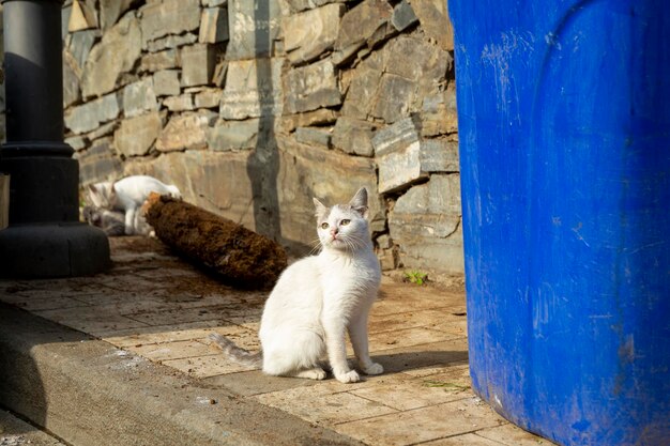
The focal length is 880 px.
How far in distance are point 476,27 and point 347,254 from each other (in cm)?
107

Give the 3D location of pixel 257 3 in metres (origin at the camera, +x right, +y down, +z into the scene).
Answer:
(-0.59, -1.68, 6.73)

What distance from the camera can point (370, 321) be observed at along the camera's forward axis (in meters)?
4.36

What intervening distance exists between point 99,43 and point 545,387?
25.3ft

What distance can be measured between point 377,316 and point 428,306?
1.19 ft

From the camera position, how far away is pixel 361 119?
582cm

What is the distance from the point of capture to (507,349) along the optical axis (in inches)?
99.7

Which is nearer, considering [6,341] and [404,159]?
[6,341]

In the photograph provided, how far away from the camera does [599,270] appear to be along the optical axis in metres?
2.16

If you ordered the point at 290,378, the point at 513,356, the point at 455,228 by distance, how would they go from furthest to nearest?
the point at 455,228, the point at 290,378, the point at 513,356

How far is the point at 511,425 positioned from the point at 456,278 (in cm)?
268

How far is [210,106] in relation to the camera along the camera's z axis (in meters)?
7.38

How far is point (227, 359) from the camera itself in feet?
11.5

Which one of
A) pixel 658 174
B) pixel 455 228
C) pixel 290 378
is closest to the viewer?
pixel 658 174

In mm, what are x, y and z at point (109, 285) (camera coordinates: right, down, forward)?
(-1378, 380, 5383)

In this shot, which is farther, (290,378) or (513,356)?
(290,378)

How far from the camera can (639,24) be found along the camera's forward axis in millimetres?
2053

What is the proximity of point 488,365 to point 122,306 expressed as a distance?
8.55 feet

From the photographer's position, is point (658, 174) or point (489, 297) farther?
point (489, 297)

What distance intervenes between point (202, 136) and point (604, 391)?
5.71m

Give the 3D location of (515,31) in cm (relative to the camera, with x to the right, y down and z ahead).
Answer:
(49, -52, 238)

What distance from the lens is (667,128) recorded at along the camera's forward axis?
2.08 m

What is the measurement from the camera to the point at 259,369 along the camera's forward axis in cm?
338
